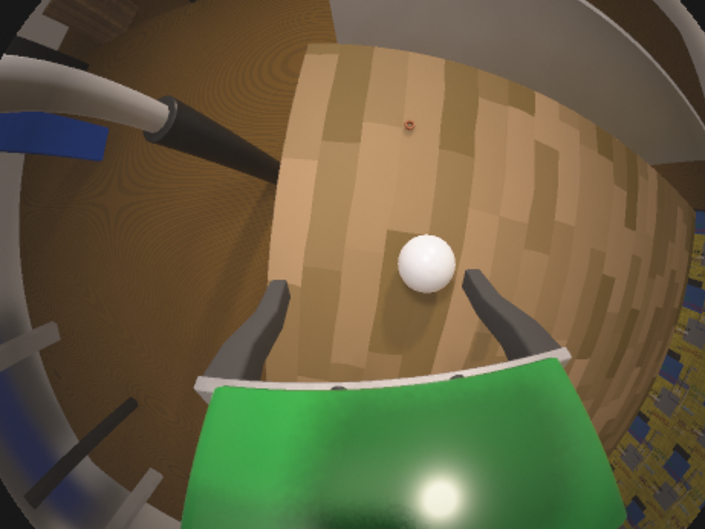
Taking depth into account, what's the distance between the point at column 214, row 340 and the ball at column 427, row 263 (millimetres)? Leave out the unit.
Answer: 1287
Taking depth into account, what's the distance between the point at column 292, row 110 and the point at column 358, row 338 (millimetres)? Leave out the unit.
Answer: 350
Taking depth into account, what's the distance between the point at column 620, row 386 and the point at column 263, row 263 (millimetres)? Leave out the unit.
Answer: 1378
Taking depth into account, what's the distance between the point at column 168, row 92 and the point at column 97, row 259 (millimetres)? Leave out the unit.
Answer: 1197
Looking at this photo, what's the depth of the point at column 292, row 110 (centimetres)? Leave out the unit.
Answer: 32.4
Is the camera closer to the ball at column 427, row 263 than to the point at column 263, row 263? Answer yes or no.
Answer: Yes.
